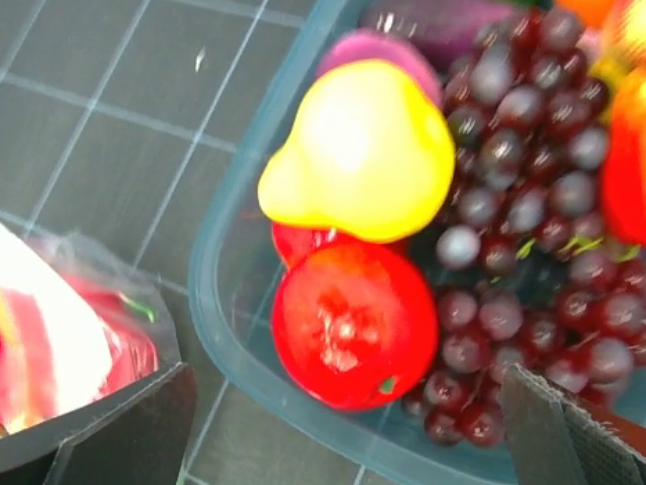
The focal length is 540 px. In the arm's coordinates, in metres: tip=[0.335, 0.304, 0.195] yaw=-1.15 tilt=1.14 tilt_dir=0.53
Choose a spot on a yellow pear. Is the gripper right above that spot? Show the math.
Yellow pear: at (356, 150)
Spot straight below the gripper: (414, 417)
Offset right in the image ≈ -0.007 m
Offset up in the image ≈ 0.099 m
Image right, in the arm's axes = (cos(yaw), sin(yaw)) = (cos(-1.15), sin(-1.15)) = (0.408, -0.913)
Image up, in the arm's axes = (-sin(yaw), cos(yaw)) = (0.913, 0.408)
Move = offset right × image right + offset up × image up = -0.007 × (0.408, -0.913) + 0.099 × (0.913, 0.408) = (0.088, 0.047) m
Target = tip + move = (0.335, 0.304) + (0.088, 0.047) = (0.423, 0.351) m
Length of the move = √(0.088² + 0.047²) = 0.100 m
Lined up (within 0.02 m)? 0.100 ≥ 0.02, so no
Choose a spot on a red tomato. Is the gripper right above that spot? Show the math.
Red tomato: at (354, 323)
Spot straight below the gripper: (414, 417)
Offset right in the image ≈ -0.017 m
Offset up in the image ≈ 0.036 m
Image right, in the arm's axes = (cos(yaw), sin(yaw)) = (cos(-1.15), sin(-1.15)) = (0.408, -0.913)
Image up, in the arm's axes = (-sin(yaw), cos(yaw)) = (0.913, 0.408)
Move = offset right × image right + offset up × image up = -0.017 × (0.408, -0.913) + 0.036 × (0.913, 0.408) = (0.026, 0.030) m
Target = tip + move = (0.335, 0.304) + (0.026, 0.030) = (0.361, 0.334) m
Length of the move = √(0.026² + 0.030²) = 0.040 m
Lined up (within 0.02 m)? 0.040 ≥ 0.02, so no
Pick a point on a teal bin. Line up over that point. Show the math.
Teal bin: at (222, 318)
Spot straight below the gripper: (414, 417)
Offset right in the image ≈ -0.093 m
Offset up in the image ≈ 0.049 m
Image right, in the arm's axes = (cos(yaw), sin(yaw)) = (cos(-1.15), sin(-1.15)) = (0.408, -0.913)
Image up, in the arm's axes = (-sin(yaw), cos(yaw)) = (0.913, 0.408)
Move = offset right × image right + offset up × image up = -0.093 × (0.408, -0.913) + 0.049 × (0.913, 0.408) = (0.007, 0.105) m
Target = tip + move = (0.335, 0.304) + (0.007, 0.105) = (0.342, 0.409) m
Length of the move = √(0.007² + 0.105²) = 0.105 m
Already lined up (within 0.02 m)? 0.105 ≥ 0.02, so no
